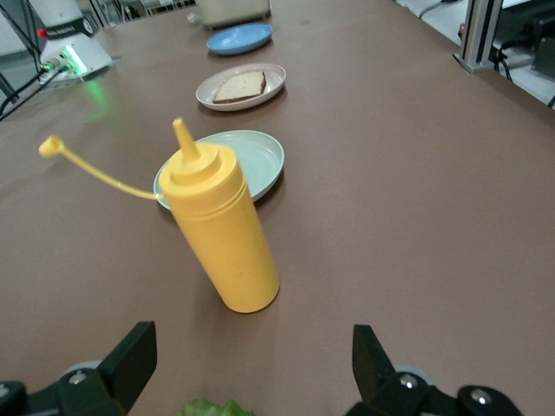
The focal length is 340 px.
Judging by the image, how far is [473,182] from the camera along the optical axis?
0.414 meters

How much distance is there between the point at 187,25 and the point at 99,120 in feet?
2.419

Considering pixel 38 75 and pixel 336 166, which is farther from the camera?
pixel 38 75

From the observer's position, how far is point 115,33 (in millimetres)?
1437

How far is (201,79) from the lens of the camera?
2.759 ft

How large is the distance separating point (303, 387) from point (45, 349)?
0.903 feet

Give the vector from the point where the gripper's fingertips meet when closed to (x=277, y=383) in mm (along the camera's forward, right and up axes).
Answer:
(121, 9, -89)

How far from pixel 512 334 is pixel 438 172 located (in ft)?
0.732

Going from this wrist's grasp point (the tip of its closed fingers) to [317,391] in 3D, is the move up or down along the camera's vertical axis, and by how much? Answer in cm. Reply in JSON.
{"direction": "down", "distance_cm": 9.0}

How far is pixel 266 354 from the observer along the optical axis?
305 millimetres

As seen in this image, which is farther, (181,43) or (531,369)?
(181,43)

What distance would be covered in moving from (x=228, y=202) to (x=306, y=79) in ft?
1.858

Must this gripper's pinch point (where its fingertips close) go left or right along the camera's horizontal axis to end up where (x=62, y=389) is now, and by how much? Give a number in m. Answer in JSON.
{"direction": "left", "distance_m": 0.055}

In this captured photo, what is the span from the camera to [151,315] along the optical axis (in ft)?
1.170

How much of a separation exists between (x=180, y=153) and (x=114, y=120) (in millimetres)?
616

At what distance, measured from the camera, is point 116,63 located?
3.594 ft

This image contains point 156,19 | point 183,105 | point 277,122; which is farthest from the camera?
point 156,19

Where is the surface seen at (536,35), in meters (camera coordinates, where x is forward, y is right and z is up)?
(0.612, 0.471, 0.320)

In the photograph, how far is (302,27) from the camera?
1010 mm

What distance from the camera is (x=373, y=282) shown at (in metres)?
0.337

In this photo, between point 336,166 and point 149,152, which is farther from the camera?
point 149,152

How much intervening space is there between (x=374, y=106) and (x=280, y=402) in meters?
0.497

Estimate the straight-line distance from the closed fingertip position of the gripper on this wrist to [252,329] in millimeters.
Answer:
172

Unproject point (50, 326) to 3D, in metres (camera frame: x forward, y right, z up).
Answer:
(0.370, -0.255, -0.130)

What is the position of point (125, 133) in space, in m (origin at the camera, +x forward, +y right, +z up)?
(0.696, -0.322, 0.158)

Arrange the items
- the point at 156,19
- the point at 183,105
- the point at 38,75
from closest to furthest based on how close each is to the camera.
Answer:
the point at 183,105
the point at 38,75
the point at 156,19

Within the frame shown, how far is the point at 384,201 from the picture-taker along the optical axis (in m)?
0.417
